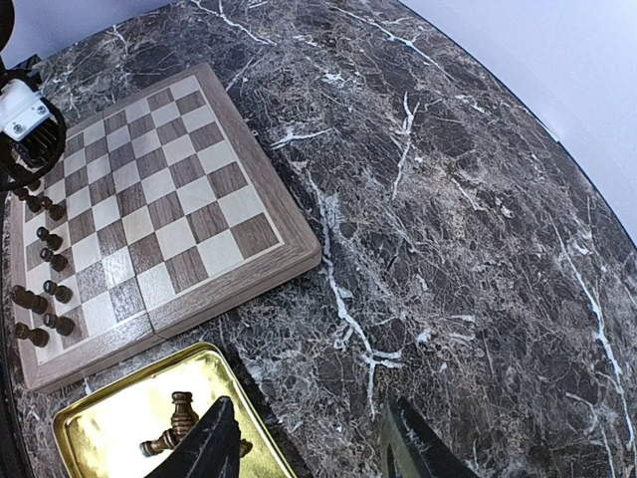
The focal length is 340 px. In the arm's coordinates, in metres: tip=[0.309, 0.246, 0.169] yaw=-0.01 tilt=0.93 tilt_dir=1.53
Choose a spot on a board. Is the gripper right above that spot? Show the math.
Board: at (182, 224)
Spot straight below the gripper: (304, 407)
Error right in the image ~ -0.101 m
Error up in the image ~ 0.140 m
Image right, in the arm's axes = (cos(yaw), sin(yaw)) = (cos(-0.01), sin(-0.01)) = (1.000, -0.010)
Image up, in the arm's axes = (-sin(yaw), cos(yaw)) = (0.010, 1.000)
Move = error right * image right + error up * image up = -0.101 * (1.000, -0.010) + 0.140 * (0.010, 1.000) = (-0.100, 0.141) m
Goal = tip + move = (0.309, 0.246) + (-0.100, 0.141) = (0.209, 0.387) m
Length of the move = sqrt((-0.100)**2 + 0.141**2) = 0.173 m
Lined up (within 0.02 m)? 0.173 >= 0.02, so no
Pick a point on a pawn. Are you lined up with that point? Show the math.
Pawn: at (63, 294)
Spot straight below the gripper: (304, 407)
Error right in the image ~ -0.204 m
Error up in the image ~ 0.072 m
Image right, in the arm's axes = (cos(yaw), sin(yaw)) = (cos(-0.01), sin(-0.01)) = (1.000, -0.010)
Image up, in the arm's axes = (-sin(yaw), cos(yaw)) = (0.010, 1.000)
Move = error right * image right + error up * image up = -0.204 * (1.000, -0.010) + 0.072 * (0.010, 1.000) = (-0.203, 0.074) m
Goal = tip + move = (0.309, 0.246) + (-0.203, 0.074) = (0.106, 0.320) m
Length of the move = sqrt((-0.203)**2 + 0.074**2) = 0.216 m
Lined up (within 0.02 m)? 0.216 >= 0.02, so no
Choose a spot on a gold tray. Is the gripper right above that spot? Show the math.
Gold tray: at (101, 430)
Spot straight below the gripper: (304, 407)
Error right in the image ~ -0.168 m
Error up in the image ~ -0.036 m
Image right, in the arm's axes = (cos(yaw), sin(yaw)) = (cos(-0.01), sin(-0.01)) = (1.000, -0.010)
Image up, in the arm's axes = (-sin(yaw), cos(yaw)) = (0.010, 1.000)
Move = error right * image right + error up * image up = -0.168 * (1.000, -0.010) + (-0.036) * (0.010, 1.000) = (-0.168, -0.034) m
Goal = tip + move = (0.309, 0.246) + (-0.168, -0.034) = (0.141, 0.212) m
Length of the move = sqrt((-0.168)**2 + (-0.034)**2) = 0.171 m
Lined up (within 0.02 m)? 0.171 >= 0.02, so no
